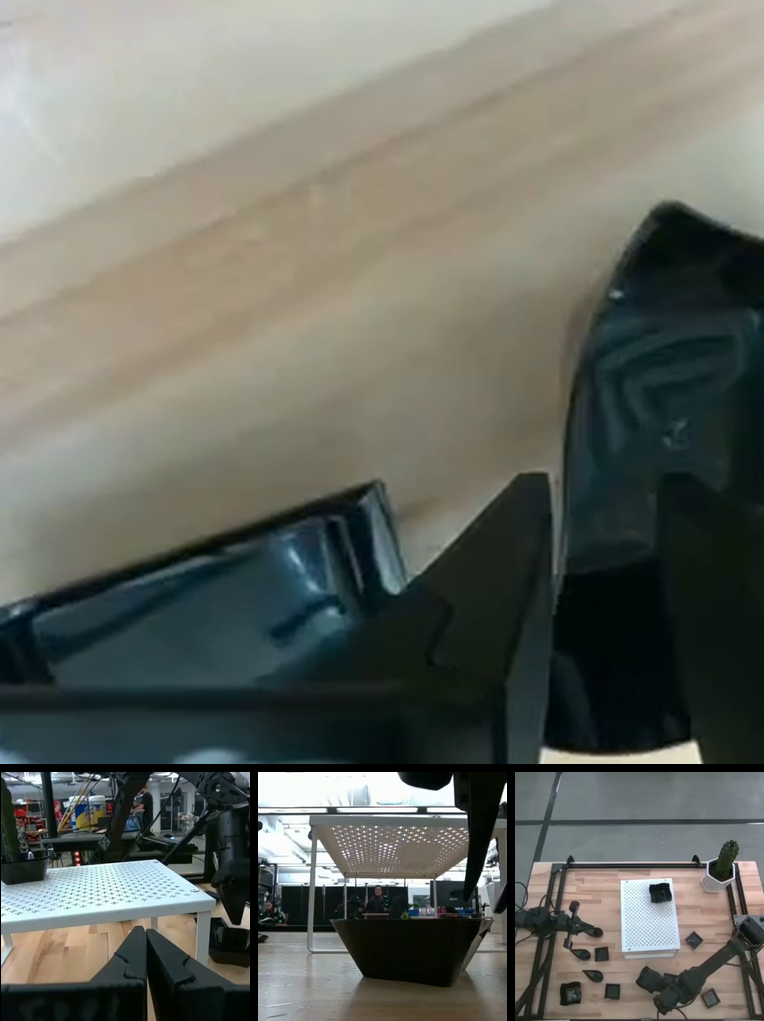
what is distance between the surface at (631, 641) and the surface at (286, 347)
[cm]
About 6.7 centimeters.
Depth of the surface at (180, 401) from the viewer (cm)?
About 12.8 centimeters.
Give me the depth of the surface at (754, 9). [cm]
About 13.3 centimeters.
The surface at (714, 29) — depth (cm)?
About 13.2 centimeters.
Quick one: depth of the surface at (140, 353) (cm)?
About 12.5 centimeters.
Quick check: how far is the surface at (140, 353) from the surface at (180, 401) (cm)?
About 0.9 centimeters.
Under 22 centimeters from the camera, the surface at (286, 347)?
Yep.
